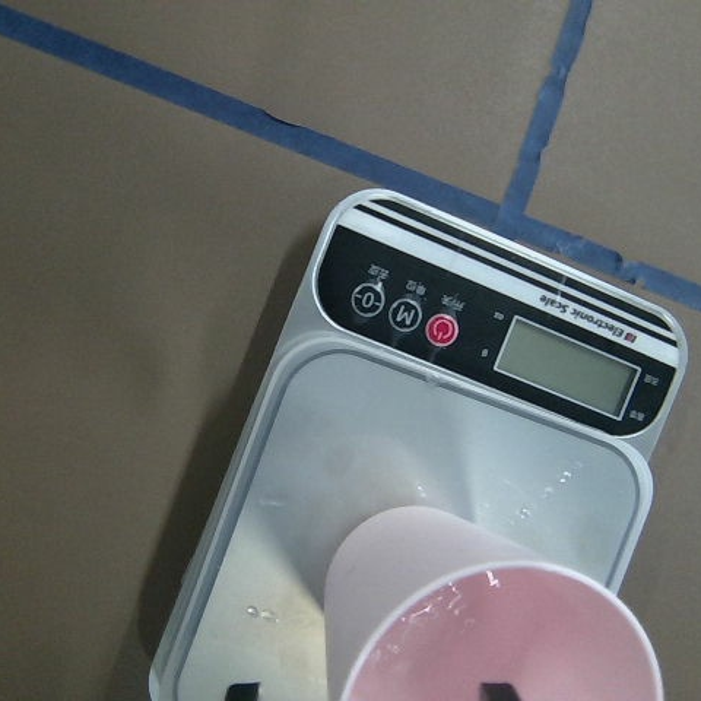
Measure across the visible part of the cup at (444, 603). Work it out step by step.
True span ≈ 8.5 cm
Edges: (324, 603), (622, 603)
Span in pixels = 622 − 324 = 298 px
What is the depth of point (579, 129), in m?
0.27
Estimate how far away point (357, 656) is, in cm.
16.2
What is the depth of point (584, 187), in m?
0.27
